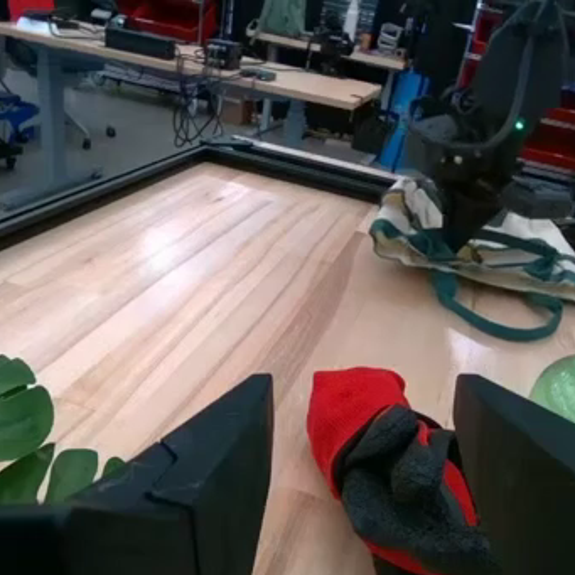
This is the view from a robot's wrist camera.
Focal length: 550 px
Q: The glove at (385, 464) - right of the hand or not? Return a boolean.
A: True
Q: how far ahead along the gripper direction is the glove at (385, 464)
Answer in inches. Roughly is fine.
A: Approx. 4in
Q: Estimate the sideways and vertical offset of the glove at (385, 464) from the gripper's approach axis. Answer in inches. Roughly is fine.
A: Right 1in, then down 4in
